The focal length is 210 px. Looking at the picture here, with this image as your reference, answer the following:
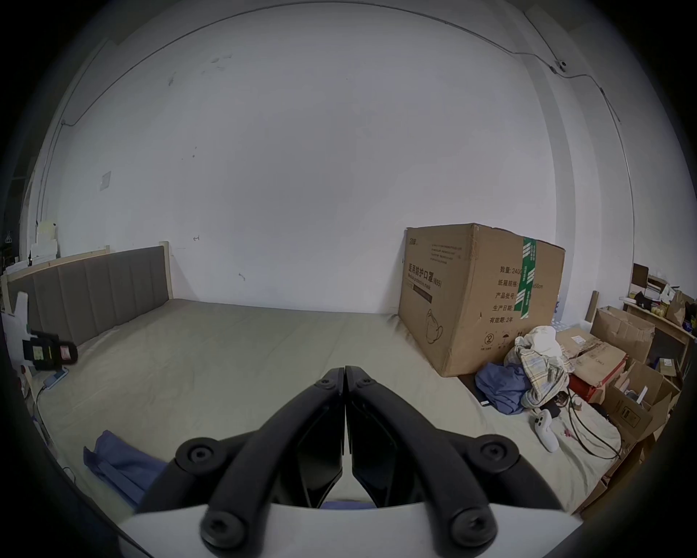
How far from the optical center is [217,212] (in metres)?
1.014

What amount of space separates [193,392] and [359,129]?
1.368 m

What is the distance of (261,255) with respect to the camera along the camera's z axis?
1083mm

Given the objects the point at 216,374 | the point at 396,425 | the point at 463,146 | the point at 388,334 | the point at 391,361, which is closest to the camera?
the point at 396,425

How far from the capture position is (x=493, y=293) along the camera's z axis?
0.533 meters

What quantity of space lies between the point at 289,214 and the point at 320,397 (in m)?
1.095

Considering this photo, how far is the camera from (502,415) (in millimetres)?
378

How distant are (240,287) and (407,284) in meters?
0.942

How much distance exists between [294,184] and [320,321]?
0.731 m

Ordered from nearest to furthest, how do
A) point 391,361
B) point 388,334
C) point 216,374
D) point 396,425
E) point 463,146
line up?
point 396,425, point 216,374, point 391,361, point 388,334, point 463,146

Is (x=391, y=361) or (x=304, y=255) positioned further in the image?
(x=304, y=255)

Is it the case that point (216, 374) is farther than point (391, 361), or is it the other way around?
point (391, 361)

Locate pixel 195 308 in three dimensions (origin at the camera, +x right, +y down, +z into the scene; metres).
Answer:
(-0.874, 0.163, 0.967)

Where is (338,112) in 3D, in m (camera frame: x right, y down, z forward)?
(-0.060, -0.958, 0.931)

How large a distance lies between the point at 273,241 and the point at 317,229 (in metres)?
0.253

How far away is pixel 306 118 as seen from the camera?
931 mm

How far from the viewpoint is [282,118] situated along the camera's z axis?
0.920m

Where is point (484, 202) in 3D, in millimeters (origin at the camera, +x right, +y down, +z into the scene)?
(867, -491, 1072)

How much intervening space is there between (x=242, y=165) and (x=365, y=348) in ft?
3.788

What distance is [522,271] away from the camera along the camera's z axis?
0.523 meters

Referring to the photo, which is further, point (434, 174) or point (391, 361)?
point (434, 174)

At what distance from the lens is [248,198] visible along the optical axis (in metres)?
1.013

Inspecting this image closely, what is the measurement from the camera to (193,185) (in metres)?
0.962
